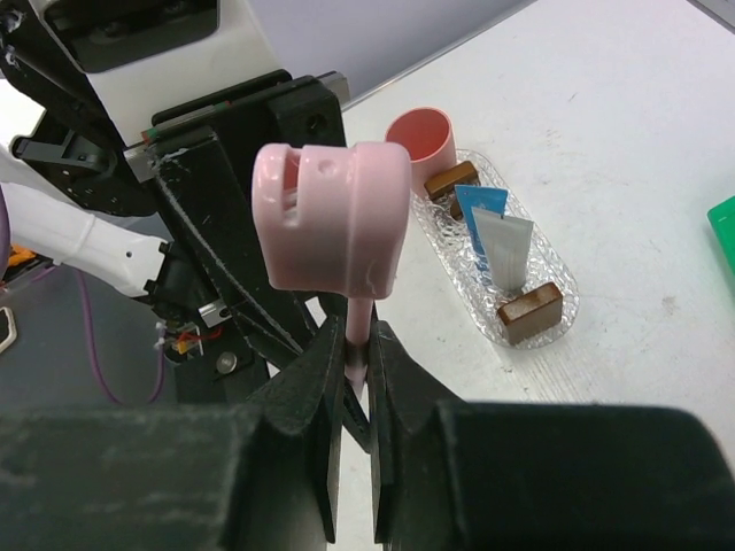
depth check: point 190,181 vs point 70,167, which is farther For point 190,181 versus point 70,167, the deeper object is point 70,167.
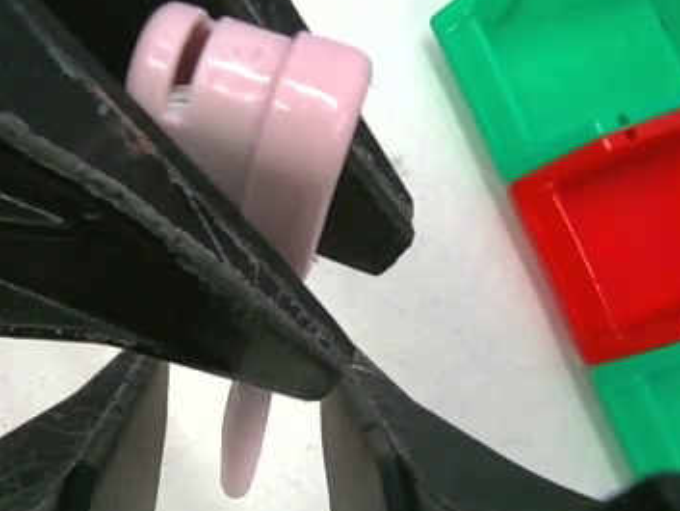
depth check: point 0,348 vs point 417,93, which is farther For point 0,348 versus point 417,93, the deeper object is point 417,93.
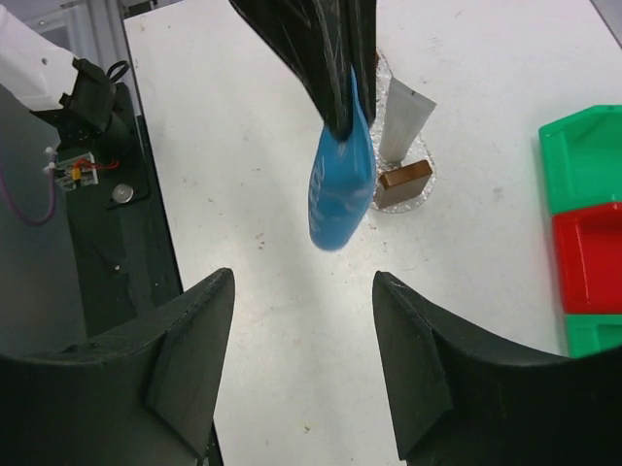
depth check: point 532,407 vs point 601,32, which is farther For point 532,407 versus point 601,32, the deeper object is point 601,32.
